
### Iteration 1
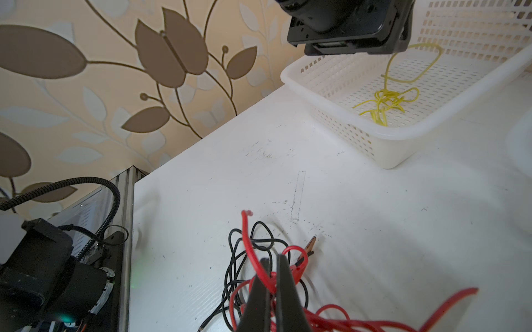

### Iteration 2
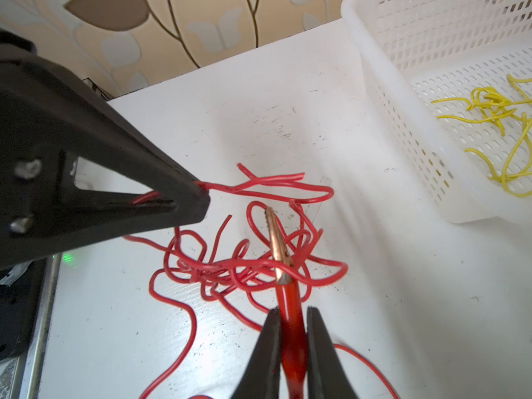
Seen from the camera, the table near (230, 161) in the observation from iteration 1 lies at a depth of 40.3 centimetres.
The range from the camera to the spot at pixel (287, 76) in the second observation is 34.6 centimetres.

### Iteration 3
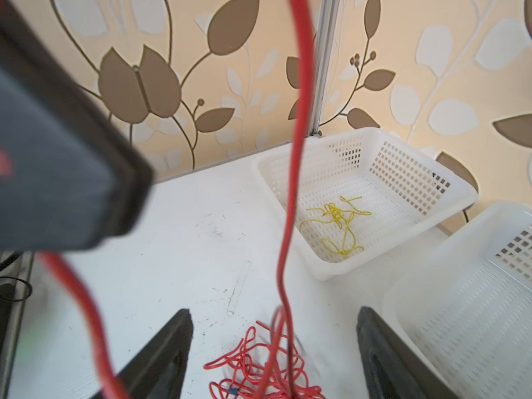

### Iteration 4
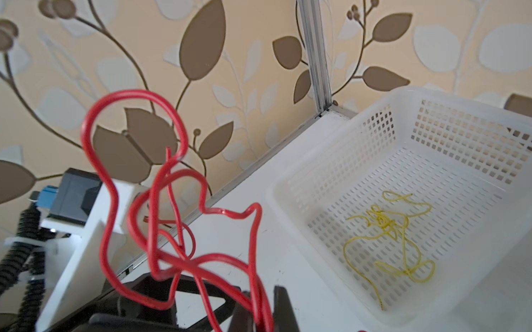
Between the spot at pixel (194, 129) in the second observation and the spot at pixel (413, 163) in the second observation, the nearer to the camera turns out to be the spot at pixel (413, 163) in the second observation.
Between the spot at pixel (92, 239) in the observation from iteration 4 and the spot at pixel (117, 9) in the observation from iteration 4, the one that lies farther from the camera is the spot at pixel (117, 9) in the observation from iteration 4.
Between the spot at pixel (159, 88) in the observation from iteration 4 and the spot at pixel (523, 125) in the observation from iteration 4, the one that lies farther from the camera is the spot at pixel (159, 88) in the observation from iteration 4.
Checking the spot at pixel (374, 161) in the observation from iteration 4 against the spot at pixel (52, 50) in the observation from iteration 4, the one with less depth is the spot at pixel (52, 50) in the observation from iteration 4.
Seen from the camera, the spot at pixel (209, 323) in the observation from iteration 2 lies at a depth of 22.0 centimetres.
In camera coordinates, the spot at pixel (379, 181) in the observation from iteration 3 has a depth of 53.8 centimetres.
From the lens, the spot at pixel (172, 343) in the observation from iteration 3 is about 8.3 centimetres away.
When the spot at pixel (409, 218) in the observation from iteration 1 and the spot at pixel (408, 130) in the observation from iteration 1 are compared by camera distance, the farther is the spot at pixel (409, 218) in the observation from iteration 1.
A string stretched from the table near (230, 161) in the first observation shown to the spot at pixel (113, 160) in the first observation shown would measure 34.1 centimetres.
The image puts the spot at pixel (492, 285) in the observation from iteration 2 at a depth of 17.2 centimetres.
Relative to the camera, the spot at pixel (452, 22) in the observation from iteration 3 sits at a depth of 36.3 centimetres.
